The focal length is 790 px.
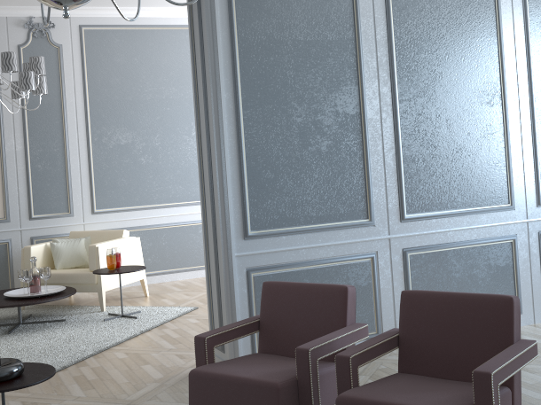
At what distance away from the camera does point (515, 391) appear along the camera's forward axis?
2829 mm

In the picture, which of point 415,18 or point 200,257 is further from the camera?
point 200,257

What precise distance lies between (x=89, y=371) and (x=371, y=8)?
270 centimetres

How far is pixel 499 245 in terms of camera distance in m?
5.00

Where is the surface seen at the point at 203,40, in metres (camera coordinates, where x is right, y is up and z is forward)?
(-0.37, 0.89, 4.26)

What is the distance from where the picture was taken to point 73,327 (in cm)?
589

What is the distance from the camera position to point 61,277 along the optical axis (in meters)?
6.58

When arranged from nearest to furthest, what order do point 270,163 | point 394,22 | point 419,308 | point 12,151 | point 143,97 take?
point 419,308, point 270,163, point 394,22, point 12,151, point 143,97

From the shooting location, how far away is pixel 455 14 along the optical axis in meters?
4.83

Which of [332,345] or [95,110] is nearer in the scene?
[332,345]

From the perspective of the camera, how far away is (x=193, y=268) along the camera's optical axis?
8.00 meters

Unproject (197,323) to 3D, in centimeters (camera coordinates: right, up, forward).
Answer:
(-54, -88, 579)

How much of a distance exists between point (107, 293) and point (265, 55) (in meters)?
3.82

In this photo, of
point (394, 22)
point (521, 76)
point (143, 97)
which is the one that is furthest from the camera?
point (143, 97)

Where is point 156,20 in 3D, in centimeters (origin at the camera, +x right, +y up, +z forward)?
(-115, 183, 779)

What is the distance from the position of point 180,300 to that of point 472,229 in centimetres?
284

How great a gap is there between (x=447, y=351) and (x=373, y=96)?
2.03m

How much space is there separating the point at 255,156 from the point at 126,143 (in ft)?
12.0

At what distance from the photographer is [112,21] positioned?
7.61 metres

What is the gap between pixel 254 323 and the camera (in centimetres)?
352

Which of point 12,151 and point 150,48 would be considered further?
point 150,48

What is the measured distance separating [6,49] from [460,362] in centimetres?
570

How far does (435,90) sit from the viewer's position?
479 cm
